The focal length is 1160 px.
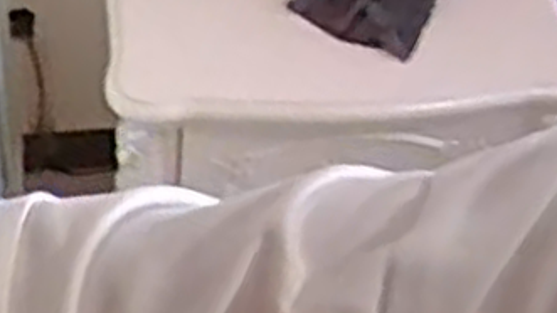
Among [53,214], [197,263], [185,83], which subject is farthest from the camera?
[185,83]

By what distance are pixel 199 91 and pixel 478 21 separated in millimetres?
339

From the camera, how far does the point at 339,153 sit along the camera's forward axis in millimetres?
1320

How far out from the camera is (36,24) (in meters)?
1.603

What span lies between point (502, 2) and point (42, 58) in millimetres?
661

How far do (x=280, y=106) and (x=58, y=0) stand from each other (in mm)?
468

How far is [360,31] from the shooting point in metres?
1.297

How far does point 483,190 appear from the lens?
0.262 m

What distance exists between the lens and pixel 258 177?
52.73 inches

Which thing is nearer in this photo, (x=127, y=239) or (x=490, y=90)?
(x=127, y=239)

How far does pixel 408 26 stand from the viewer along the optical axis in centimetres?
131.9

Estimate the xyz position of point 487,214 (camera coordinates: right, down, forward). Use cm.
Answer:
(4.6, 1.3, 25.4)

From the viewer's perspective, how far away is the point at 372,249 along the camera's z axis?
260 millimetres

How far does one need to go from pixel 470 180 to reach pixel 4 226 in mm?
117

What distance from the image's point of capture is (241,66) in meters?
1.210

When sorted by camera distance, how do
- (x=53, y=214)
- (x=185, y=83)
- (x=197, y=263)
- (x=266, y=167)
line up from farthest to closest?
(x=266, y=167)
(x=185, y=83)
(x=53, y=214)
(x=197, y=263)

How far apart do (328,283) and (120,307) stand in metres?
0.051

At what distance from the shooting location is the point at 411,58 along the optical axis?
1265 mm

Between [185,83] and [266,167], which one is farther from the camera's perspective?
[266,167]

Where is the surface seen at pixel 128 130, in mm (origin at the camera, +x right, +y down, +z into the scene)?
(-161, -28, 1253)

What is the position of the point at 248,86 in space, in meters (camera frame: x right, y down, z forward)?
(-0.031, -0.073, 1.206)

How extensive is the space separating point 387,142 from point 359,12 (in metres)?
0.153
